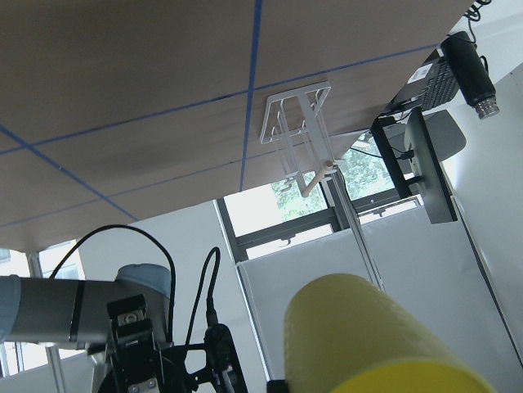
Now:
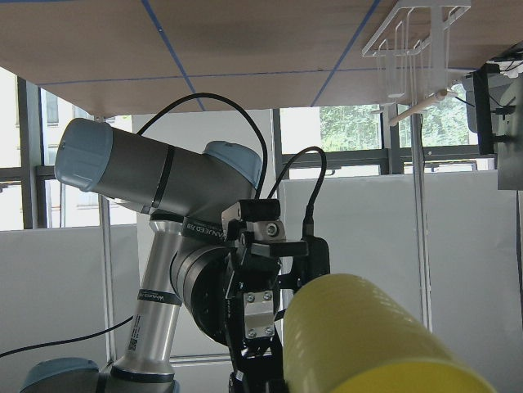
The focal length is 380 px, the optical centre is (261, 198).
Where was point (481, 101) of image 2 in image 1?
[386, 152]
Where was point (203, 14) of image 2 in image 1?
[96, 146]
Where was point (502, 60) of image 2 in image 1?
[391, 113]
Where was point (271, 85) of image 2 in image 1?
[192, 184]
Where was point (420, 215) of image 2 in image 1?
[370, 267]
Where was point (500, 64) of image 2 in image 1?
[394, 115]
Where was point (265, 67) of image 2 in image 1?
[179, 172]
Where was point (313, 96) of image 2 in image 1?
[237, 183]
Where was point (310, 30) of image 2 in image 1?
[204, 135]
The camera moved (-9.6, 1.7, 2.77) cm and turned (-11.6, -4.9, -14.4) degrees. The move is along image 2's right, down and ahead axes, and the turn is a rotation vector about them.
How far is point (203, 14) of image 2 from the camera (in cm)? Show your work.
Match in image 1: (96, 146)
Lens distortion: small
With the camera's turn undone = (96, 146) rotated by (11.6, 4.9, 14.4) degrees = (153, 31)
Disparity in x = 153 − 203 = -50 px
Pixels from centre = 153 − 261 = -108 px
Depth = (focal length × move right − pixels from centre × move ahead) ÷ disparity = (380 × (-9.6) − (-108) × 2.77) ÷ (-50) = (-3648 − (-299.16)) ÷ (-50) = -3348.84 ÷ (-50) = 67.0 cm
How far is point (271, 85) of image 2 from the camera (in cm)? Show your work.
Match in image 1: (192, 184)
Lens distortion: small
With the camera's turn undone = (192, 184) rotated by (11.6, 4.9, 14.4) degrees = (239, 93)
Disparity in x = 239 − 271 = -32 px
Pixels from centre = 239 − 261 = -22 px
Depth = (focal length × move right − pixels from centre × move ahead) ÷ disparity = (380 × (-9.6) − (-22) × 2.77) ÷ (-32) = (-3648 − (-60.94)) ÷ (-32) = -3587.06 ÷ (-32) = 112.1 cm
